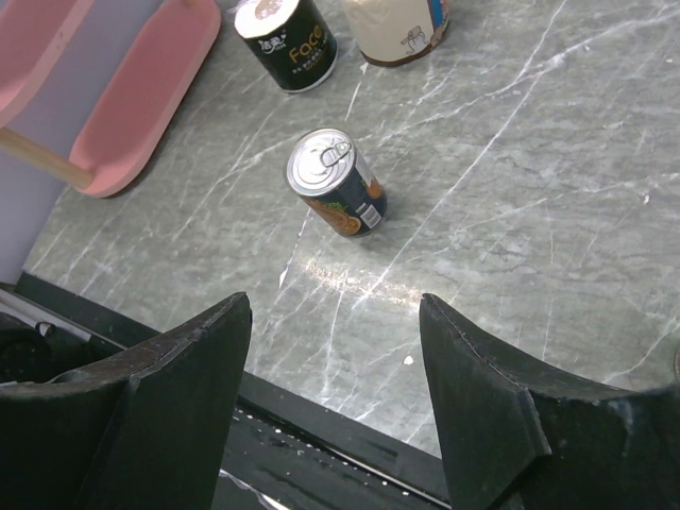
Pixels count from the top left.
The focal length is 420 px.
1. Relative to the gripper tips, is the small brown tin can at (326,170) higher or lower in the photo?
Higher.
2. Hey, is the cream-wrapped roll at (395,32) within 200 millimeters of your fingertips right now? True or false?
False.
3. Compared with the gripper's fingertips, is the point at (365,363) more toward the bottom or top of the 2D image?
Bottom.
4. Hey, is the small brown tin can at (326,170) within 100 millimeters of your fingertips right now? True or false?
False.
